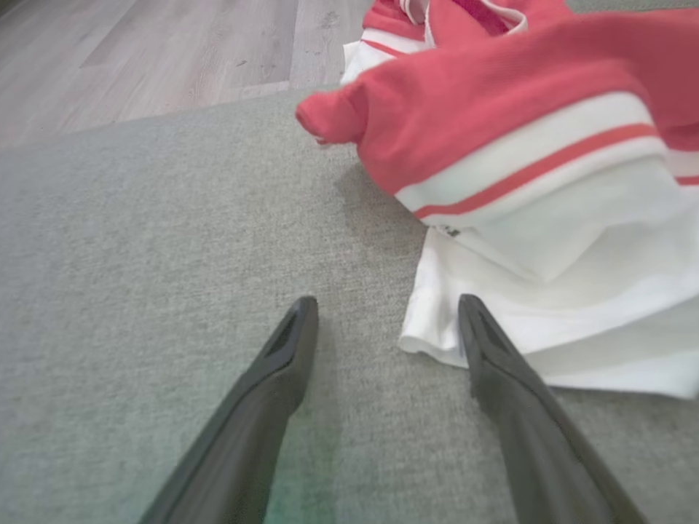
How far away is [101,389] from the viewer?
0.109 meters

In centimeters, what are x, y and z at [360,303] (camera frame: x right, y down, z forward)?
(0.3, 1.3, 10.9)

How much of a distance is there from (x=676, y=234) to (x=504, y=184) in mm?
49

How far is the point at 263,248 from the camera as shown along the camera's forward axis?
5.19 inches

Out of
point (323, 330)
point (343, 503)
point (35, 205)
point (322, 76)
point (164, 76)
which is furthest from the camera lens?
point (164, 76)

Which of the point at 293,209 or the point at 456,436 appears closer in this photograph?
the point at 456,436

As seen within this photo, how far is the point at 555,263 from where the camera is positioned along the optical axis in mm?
92

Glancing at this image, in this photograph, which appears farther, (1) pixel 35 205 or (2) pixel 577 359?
(1) pixel 35 205

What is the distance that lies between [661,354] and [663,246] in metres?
0.029

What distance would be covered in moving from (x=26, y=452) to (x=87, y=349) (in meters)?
0.031

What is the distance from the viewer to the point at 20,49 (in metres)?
1.442

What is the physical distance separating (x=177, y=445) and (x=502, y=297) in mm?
97

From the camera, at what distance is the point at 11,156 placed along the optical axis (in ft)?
0.752

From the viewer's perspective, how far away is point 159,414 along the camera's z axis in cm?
10.0

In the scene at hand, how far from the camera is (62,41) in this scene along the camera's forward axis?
1417mm

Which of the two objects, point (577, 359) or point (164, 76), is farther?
point (164, 76)

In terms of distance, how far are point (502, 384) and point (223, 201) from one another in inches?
5.05

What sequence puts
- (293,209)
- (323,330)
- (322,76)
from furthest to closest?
(322,76)
(293,209)
(323,330)

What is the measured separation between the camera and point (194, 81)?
1059mm

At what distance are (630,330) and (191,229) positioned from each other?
0.495 feet

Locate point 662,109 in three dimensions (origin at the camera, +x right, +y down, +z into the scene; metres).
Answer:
(0.092, -0.045, 0.094)

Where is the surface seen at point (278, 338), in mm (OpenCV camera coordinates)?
(-17, 19, 88)

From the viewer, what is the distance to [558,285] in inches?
3.74
